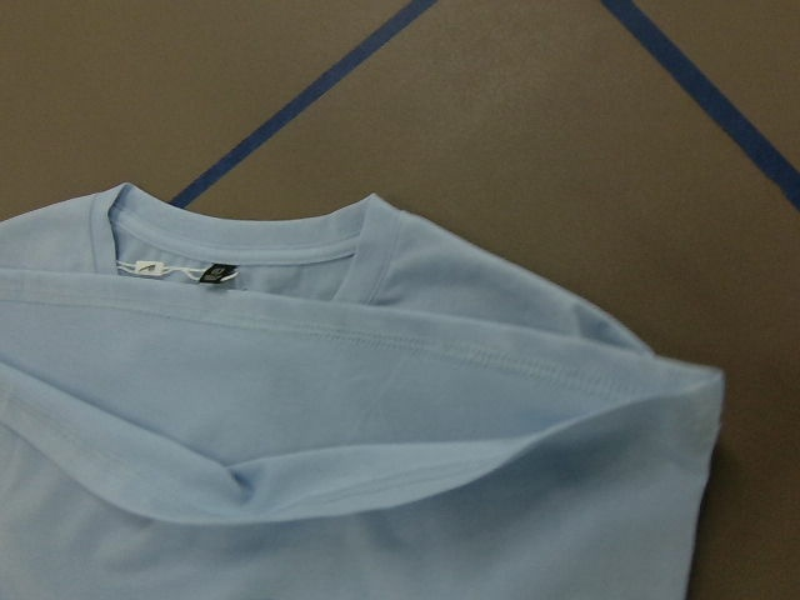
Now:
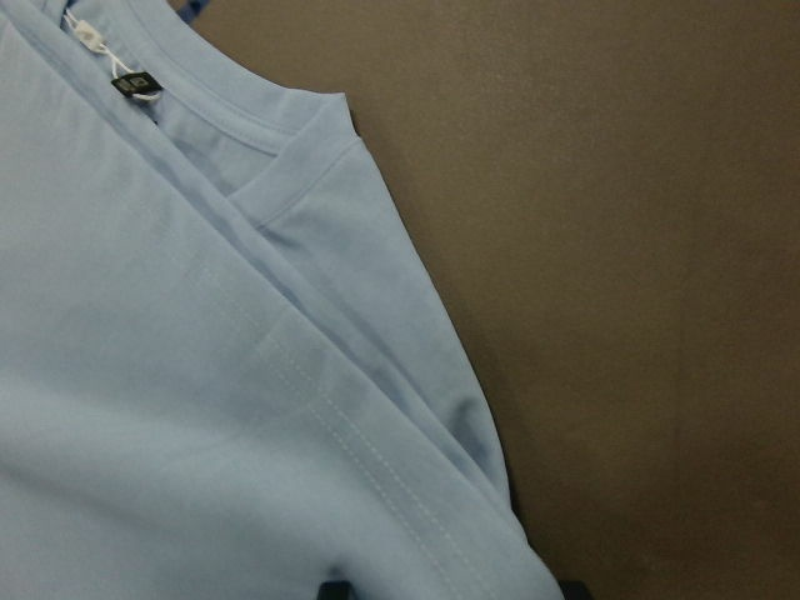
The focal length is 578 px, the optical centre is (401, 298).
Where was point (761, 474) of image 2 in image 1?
out of view
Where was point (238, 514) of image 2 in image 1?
out of view
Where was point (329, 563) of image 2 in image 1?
out of view
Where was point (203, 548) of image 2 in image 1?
out of view
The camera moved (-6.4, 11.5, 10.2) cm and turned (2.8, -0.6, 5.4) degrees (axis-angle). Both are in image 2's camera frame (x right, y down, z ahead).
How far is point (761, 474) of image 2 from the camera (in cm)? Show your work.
In image 1: out of view, so can't triangulate
Depth ≈ 13.7 cm
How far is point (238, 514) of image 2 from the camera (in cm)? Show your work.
In image 1: out of view, so can't triangulate
Depth ≈ 17.5 cm
